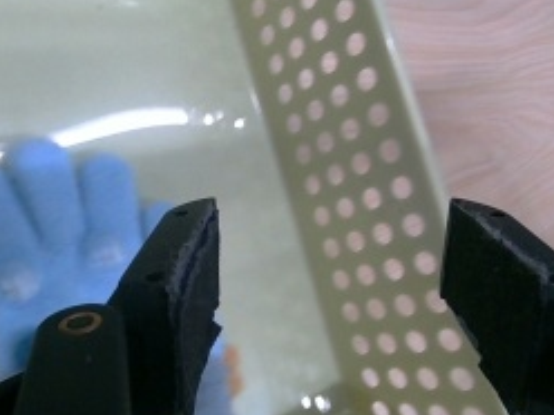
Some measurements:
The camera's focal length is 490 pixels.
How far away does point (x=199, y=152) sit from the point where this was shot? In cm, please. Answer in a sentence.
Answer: From the lens, point (x=199, y=152) is about 22.1 cm away.
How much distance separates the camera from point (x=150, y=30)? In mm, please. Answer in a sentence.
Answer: The camera sees point (x=150, y=30) at a depth of 221 mm.
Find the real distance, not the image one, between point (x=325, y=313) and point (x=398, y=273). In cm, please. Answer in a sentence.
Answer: The direct distance between point (x=325, y=313) and point (x=398, y=273) works out to 5.1 cm.
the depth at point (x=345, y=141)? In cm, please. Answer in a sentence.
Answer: The range from the camera to point (x=345, y=141) is 20.6 cm.
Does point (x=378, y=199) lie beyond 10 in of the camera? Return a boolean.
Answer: False
